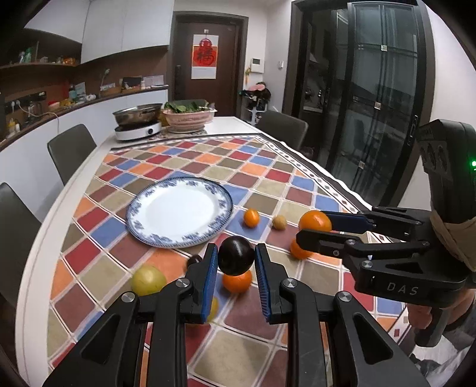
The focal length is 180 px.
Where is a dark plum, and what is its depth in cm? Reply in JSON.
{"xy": [236, 260], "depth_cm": 11.3}
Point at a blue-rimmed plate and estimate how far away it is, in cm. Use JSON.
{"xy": [225, 202], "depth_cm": 36.6}
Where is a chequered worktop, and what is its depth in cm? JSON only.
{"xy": [267, 178], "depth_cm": 49.0}
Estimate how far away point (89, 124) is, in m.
1.35
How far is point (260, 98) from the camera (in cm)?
194.9
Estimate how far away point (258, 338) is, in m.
0.17
